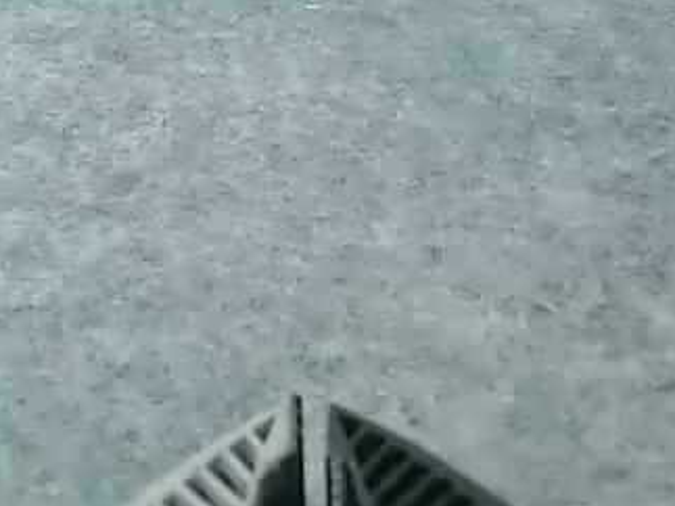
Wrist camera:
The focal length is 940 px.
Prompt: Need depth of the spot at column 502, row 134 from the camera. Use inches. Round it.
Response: 12

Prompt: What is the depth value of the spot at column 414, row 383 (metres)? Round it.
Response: 0.25

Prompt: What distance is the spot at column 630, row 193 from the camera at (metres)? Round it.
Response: 0.29

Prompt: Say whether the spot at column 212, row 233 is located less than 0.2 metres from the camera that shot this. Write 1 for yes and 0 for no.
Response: 0

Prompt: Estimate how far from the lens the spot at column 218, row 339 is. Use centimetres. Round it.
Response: 25

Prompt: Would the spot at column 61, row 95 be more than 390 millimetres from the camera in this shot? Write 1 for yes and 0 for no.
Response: 0

